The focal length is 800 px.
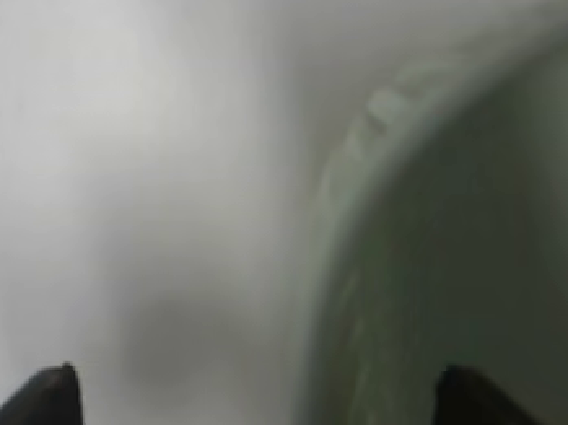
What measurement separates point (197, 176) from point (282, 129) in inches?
0.74

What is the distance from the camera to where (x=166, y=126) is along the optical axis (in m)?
0.153

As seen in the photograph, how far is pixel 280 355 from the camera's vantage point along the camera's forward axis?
0.163m

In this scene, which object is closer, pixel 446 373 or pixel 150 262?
pixel 446 373

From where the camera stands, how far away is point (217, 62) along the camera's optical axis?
15.0 centimetres

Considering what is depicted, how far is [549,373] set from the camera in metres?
0.160

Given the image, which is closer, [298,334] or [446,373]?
[446,373]

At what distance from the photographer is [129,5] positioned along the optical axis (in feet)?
0.485

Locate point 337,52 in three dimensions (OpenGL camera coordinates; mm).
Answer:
(10, 30, -151)

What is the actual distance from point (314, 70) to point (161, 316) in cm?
5.8

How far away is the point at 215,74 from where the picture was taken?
151 millimetres

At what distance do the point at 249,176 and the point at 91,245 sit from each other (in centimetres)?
3.4

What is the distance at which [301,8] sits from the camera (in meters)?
0.149

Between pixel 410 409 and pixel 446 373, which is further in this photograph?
pixel 410 409

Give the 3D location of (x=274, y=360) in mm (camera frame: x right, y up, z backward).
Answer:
(-2, -30, -163)

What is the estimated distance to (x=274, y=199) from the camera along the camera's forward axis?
156 millimetres

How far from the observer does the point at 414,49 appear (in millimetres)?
151

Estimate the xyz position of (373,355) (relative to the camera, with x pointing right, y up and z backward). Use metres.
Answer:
(0.018, -0.029, -0.160)

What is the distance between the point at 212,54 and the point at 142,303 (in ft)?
0.169

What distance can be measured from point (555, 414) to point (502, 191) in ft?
0.152

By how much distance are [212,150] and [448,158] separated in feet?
0.147
